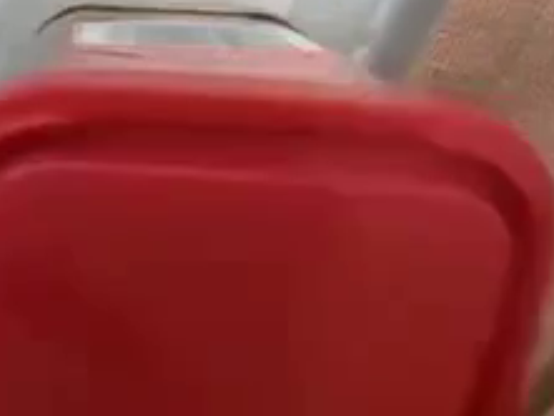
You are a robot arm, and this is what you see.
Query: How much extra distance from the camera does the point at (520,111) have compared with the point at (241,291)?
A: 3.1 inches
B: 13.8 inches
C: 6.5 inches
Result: A
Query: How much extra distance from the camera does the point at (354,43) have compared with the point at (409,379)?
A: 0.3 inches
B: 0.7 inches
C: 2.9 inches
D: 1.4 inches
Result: C
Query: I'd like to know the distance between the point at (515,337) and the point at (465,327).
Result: 0.2 inches
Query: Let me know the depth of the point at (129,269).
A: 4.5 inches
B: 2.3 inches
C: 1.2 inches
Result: B
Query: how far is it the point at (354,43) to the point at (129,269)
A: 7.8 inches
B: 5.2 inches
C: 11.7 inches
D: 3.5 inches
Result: D
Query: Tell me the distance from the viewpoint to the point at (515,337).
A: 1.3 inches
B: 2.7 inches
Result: B
